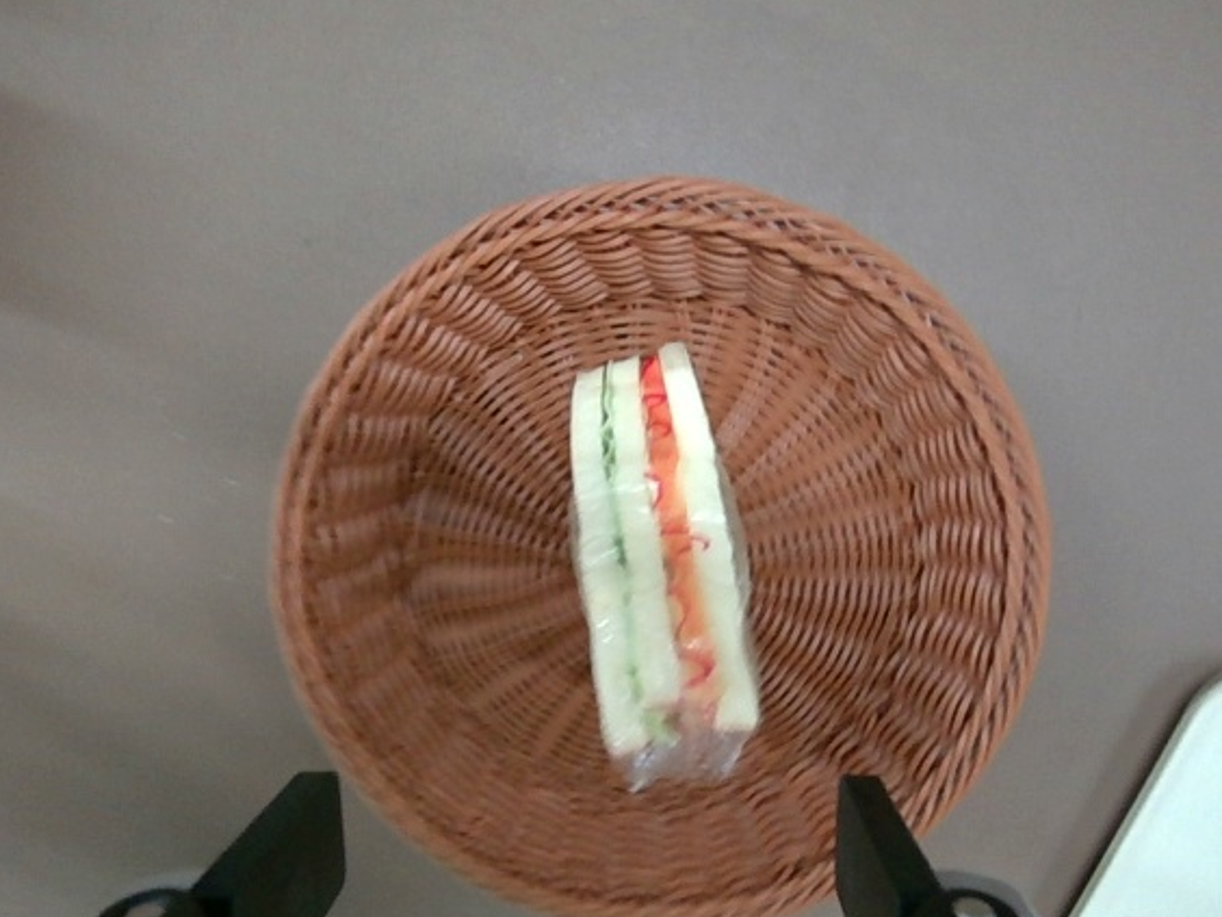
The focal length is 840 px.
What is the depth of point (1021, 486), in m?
0.30
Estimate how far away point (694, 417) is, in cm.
29.1
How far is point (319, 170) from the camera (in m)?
0.34
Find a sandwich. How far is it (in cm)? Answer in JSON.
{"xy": [657, 562], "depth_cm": 26.9}
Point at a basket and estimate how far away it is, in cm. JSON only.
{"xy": [425, 530], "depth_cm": 36.0}
